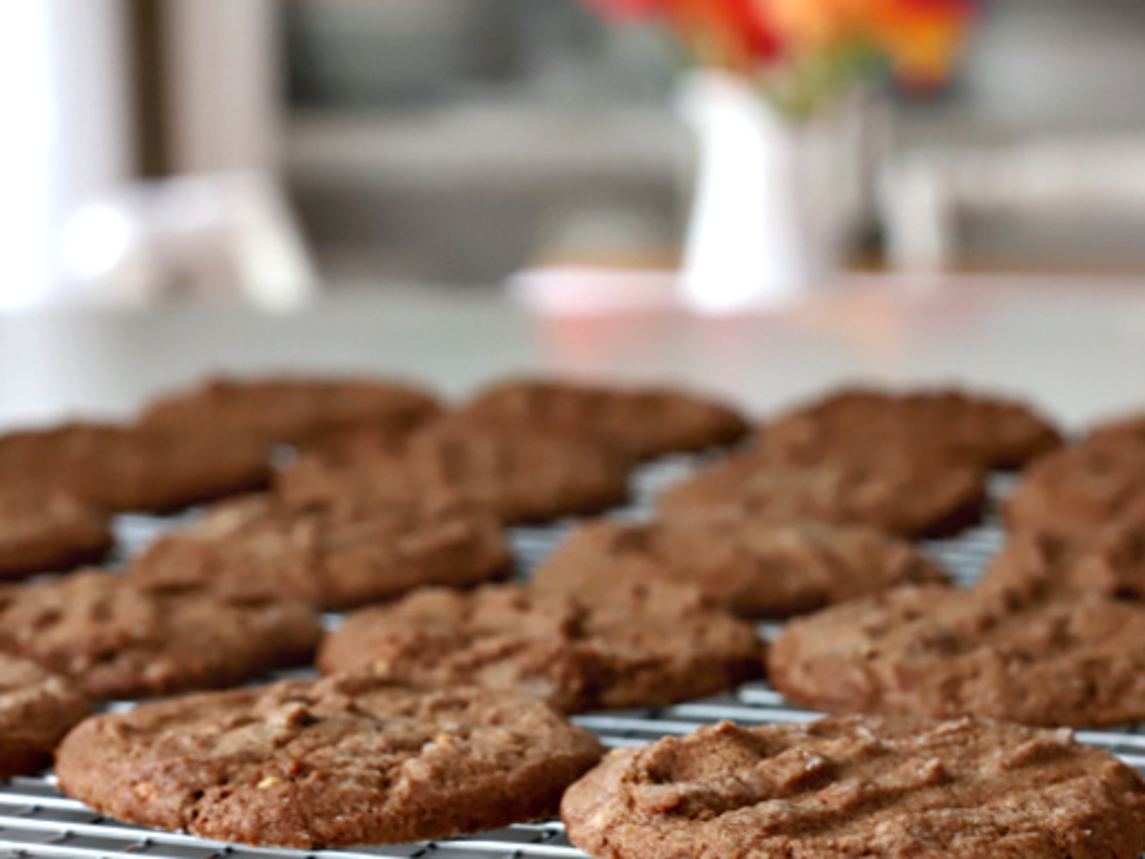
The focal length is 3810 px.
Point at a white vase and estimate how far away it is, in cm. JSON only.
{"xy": [767, 193], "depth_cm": 290.6}
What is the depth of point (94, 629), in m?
1.711
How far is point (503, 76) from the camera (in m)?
4.233
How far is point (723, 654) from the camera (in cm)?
170.1
